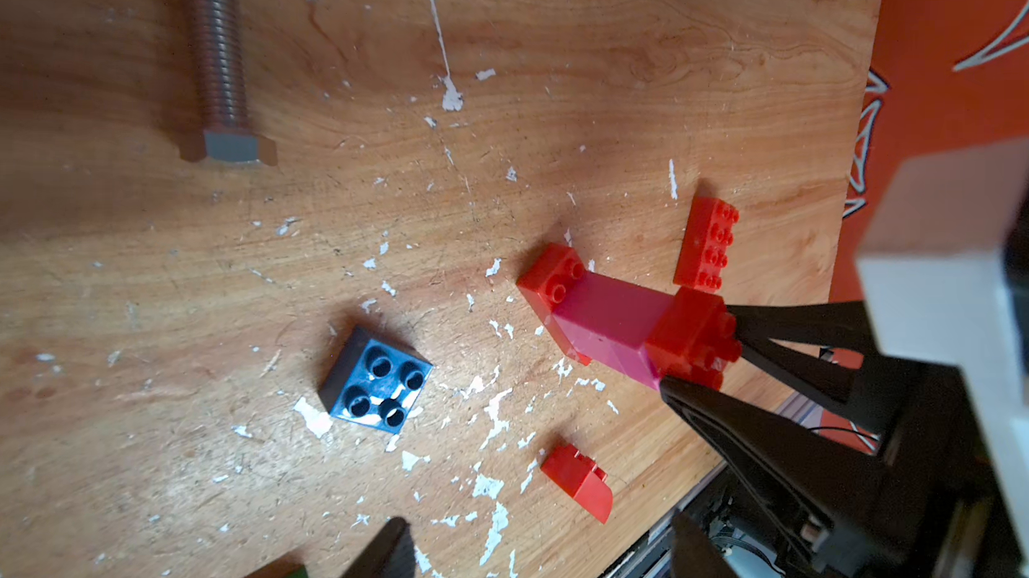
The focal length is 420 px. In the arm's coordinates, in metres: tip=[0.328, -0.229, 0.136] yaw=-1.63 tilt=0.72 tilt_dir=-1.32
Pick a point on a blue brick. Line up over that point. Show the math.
Blue brick: pixel (373, 385)
Going straight down, the gripper lands at: (377, 382)
Error right in the picture ≈ -0.002 m
Error up in the picture ≈ -0.001 m
Picture right, in the arm's axes = (cos(yaw), sin(yaw)) = (cos(-1.63), sin(-1.63)) = (-0.059, -0.998)
Picture up, in the arm's axes = (-sin(yaw), cos(yaw)) = (0.998, -0.059)
Move = error right * picture right + error up * picture up = -0.002 * (-0.059, -0.998) + (-0.001) * (0.998, -0.059) = (-0.001, 0.002) m
New position = tip + move = (0.328, -0.229) + (-0.001, 0.002) = (0.327, -0.227) m
Length of the move = sqrt((-0.001)^2 + 0.002^2) = 0.002 m
Lined up before moving (within 0.02 m)? 0.002 < 0.02, so yes
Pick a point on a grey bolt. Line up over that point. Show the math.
Grey bolt: pixel (228, 143)
Going straight down, the gripper lands at: (377, 382)
Error right in the picture ≈ -0.036 m
Error up in the picture ≈ 0.083 m
Picture right, in the arm's axes = (cos(yaw), sin(yaw)) = (cos(-1.63), sin(-1.63)) = (-0.059, -0.998)
Picture up, in the arm's axes = (-sin(yaw), cos(yaw)) = (0.998, -0.059)
Move = error right * picture right + error up * picture up = -0.036 * (-0.059, -0.998) + 0.083 * (0.998, -0.059) = (0.085, 0.031) m
New position = tip + move = (0.328, -0.229) + (0.085, 0.031) = (0.413, -0.198) m
Length of the move = sqrt(0.085^2 + 0.031^2) = 0.090 m
Lined up before moving (within 0.02 m)? 0.090 >= 0.02, so no
